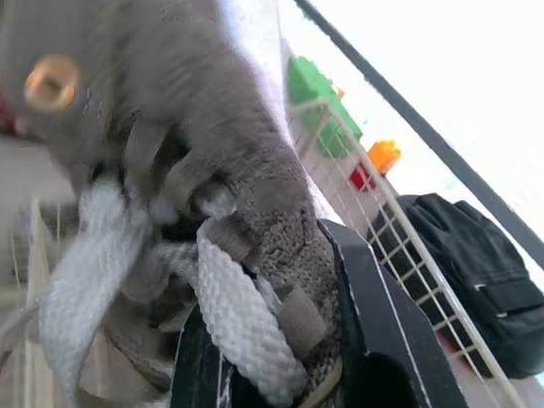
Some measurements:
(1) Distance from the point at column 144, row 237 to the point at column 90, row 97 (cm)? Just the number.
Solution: 2.9
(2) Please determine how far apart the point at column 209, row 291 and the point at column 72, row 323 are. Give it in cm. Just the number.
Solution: 2.4
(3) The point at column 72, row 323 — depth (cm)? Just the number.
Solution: 6.4
